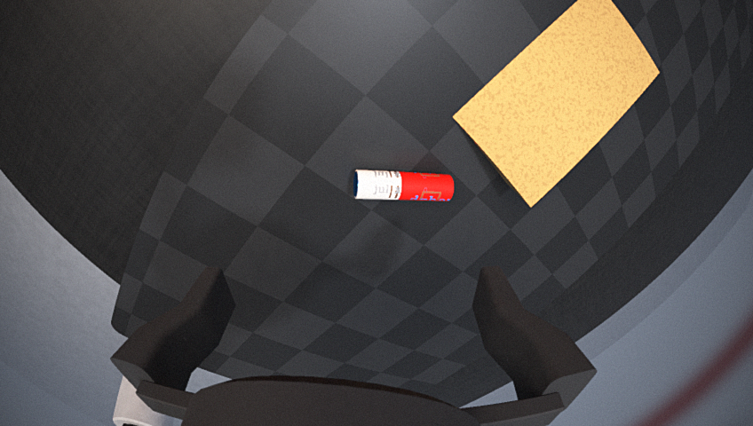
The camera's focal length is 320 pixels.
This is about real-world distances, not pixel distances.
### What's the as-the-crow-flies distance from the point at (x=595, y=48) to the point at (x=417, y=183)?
About 12.8 centimeters

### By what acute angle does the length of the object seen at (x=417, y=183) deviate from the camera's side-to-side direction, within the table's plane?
About 8°

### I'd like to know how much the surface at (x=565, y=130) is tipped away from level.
About 24°

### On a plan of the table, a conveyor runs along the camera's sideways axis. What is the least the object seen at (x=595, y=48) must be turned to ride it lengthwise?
About 45°

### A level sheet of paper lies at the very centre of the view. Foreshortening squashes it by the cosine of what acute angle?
About 36°

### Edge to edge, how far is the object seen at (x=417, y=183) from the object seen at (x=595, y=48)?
About 2.2 centimeters

